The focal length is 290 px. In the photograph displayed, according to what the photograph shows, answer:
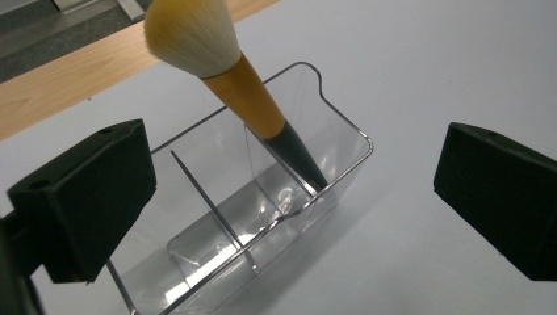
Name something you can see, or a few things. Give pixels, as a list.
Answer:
- slippery clear organizer (340, 177)

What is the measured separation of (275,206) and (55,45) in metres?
1.41

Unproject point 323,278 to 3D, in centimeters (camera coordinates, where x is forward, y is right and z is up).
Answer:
(19.8, 3.1, -8.5)

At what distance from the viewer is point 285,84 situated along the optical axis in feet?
0.52

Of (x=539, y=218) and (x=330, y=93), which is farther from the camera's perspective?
(x=330, y=93)

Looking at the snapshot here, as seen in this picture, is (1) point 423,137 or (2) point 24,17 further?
(2) point 24,17

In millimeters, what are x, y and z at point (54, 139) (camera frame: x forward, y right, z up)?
(246, -195, 16)

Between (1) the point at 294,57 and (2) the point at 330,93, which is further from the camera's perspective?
(1) the point at 294,57

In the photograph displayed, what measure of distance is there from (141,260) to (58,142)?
13.4 cm

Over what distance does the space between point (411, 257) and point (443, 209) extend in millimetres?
49

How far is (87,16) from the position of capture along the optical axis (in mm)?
1248

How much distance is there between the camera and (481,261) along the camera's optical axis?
0.20m

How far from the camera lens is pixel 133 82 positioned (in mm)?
277

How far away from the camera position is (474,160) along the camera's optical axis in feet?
0.25

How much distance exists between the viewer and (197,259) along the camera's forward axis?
0.20m

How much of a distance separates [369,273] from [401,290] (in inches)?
0.91

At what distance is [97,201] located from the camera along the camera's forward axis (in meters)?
0.06

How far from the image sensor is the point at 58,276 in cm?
6.0
